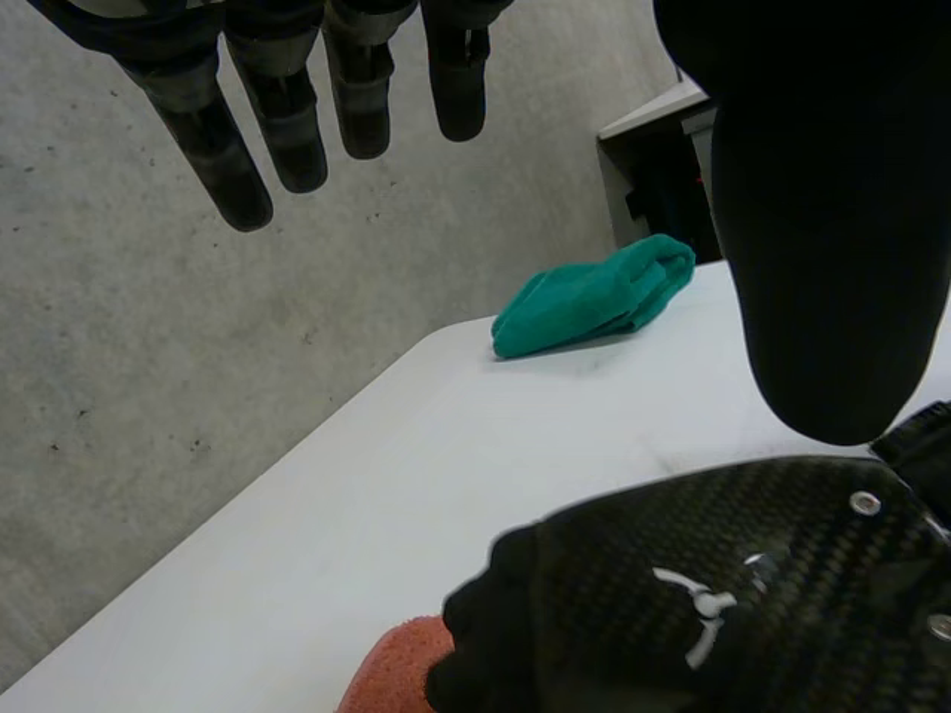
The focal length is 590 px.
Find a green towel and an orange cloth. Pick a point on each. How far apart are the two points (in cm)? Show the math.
Green towel: pixel (572, 303), depth: about 61.3 cm
Orange cloth: pixel (388, 684), depth: about 25.4 cm
Gap across the image: about 24.6 cm
Depth gap = 61.3 - 25.4 = 35.9 cm
Straight-line distance = sqrt(gap across the image^2 + depth gap^2) = sqrt(24.6^2 + 35.9^2) = 43.5 cm
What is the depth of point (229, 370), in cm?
68.8
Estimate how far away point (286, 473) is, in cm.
66.9
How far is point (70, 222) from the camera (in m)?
0.574
